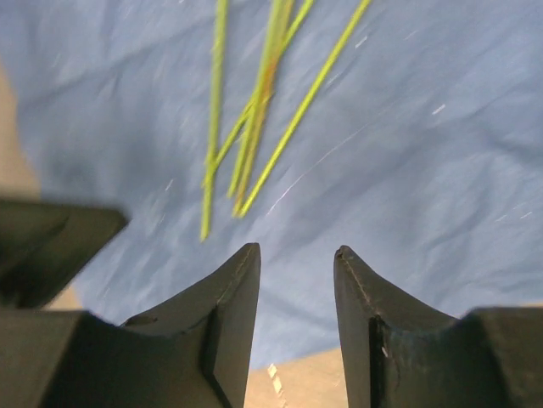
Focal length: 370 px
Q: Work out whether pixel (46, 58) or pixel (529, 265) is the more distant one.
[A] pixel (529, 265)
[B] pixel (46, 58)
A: B
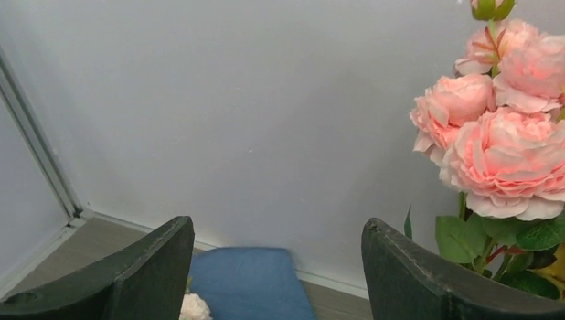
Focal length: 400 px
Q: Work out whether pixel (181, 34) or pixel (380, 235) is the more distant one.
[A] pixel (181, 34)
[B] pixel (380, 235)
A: A
